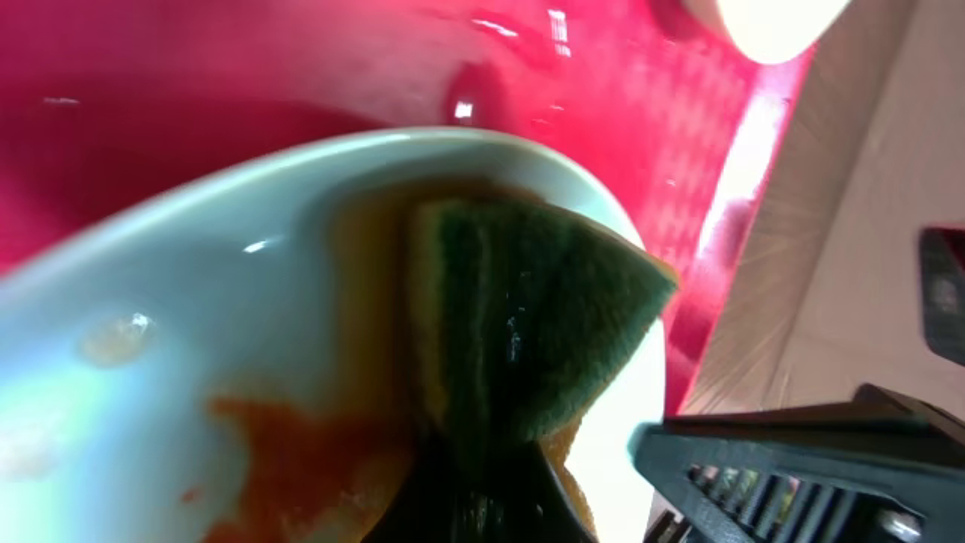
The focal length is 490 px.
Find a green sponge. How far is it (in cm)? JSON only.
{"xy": [537, 294], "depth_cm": 9.2}
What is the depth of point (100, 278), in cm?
5.9
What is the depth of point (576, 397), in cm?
9.2
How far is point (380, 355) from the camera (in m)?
0.095
